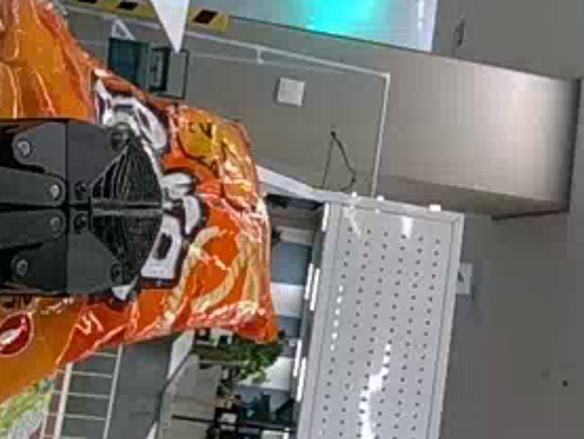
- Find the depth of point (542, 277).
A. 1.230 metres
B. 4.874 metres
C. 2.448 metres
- C. 2.448 metres
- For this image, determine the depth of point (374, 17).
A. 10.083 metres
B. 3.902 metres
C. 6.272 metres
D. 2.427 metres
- D. 2.427 metres
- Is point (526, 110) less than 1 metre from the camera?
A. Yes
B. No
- B. No
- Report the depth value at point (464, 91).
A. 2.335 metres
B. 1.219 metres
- A. 2.335 metres
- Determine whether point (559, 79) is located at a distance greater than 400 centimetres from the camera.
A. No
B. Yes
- A. No
